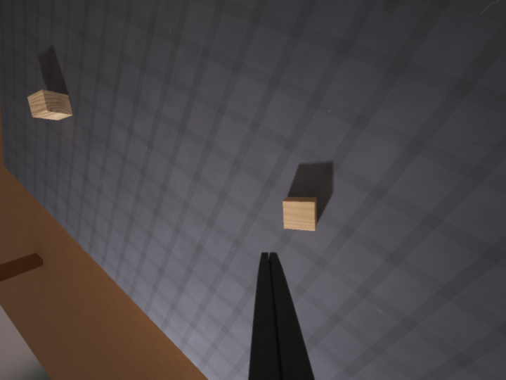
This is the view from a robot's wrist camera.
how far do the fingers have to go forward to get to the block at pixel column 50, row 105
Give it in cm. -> The forward distance from the fingertips along the tool axis to the block at pixel column 50, row 105 is 20.5 cm.
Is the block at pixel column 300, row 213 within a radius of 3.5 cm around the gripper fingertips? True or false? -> false
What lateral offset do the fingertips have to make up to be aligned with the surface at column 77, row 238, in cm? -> Taken left-right from the claw, the surface at column 77, row 238 is located 33.1 cm to the left.
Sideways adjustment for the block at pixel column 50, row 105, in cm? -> The lateral shift required before the jaws line up with the block at pixel column 50, row 105 is 28.8 cm to the left.
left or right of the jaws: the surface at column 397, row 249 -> To grasp the surface at column 397, row 249, the jaws have to slide right.
